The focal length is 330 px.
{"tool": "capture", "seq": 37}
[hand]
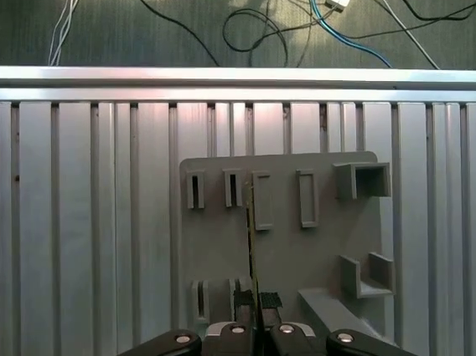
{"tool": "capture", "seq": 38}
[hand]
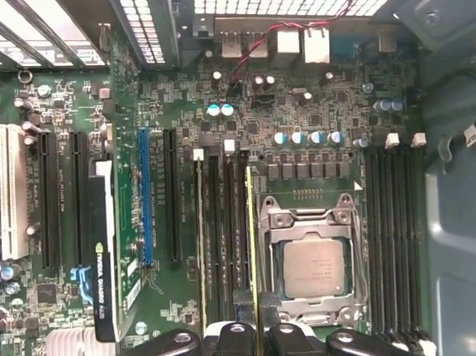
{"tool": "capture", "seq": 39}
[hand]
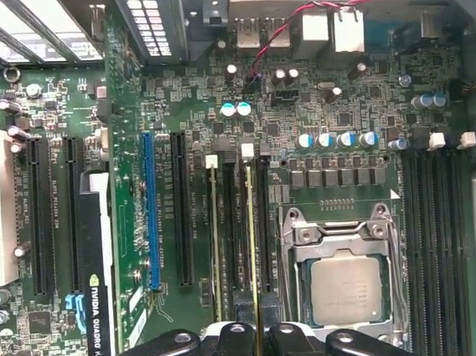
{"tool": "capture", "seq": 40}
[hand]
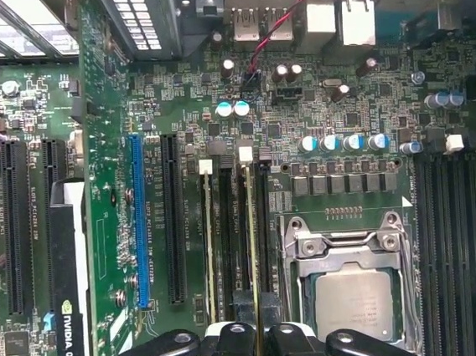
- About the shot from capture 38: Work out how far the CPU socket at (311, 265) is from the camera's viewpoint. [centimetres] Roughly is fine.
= 23
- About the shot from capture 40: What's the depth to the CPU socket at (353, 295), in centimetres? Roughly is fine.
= 18
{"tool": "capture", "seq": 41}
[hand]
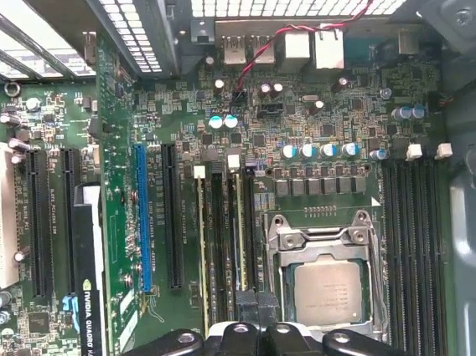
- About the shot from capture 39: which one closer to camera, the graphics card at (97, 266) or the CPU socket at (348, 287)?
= graphics card
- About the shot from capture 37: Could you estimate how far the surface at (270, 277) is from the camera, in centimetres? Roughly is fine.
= 34
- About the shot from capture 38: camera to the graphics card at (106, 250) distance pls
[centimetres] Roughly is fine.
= 16
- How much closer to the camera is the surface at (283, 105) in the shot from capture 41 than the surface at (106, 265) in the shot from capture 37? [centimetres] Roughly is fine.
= 12
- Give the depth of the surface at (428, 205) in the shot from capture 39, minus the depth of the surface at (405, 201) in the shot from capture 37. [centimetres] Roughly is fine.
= -15
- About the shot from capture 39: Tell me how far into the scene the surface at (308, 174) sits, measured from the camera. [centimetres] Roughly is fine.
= 20
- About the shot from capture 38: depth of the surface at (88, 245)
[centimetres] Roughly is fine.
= 22
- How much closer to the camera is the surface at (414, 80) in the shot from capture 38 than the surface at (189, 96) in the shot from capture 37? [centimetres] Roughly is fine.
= 9
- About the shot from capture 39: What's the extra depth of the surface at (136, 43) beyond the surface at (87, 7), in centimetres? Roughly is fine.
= 4
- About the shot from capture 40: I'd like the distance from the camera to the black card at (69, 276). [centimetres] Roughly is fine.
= 11
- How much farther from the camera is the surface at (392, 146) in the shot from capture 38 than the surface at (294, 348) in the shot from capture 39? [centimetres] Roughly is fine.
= 13
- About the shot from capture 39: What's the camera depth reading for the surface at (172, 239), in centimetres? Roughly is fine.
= 20
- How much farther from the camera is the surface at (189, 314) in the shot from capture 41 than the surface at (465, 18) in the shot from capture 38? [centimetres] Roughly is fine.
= 4
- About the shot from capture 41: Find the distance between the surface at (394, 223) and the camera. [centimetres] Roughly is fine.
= 22
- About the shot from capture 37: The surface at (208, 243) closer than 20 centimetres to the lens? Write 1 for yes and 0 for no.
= 0
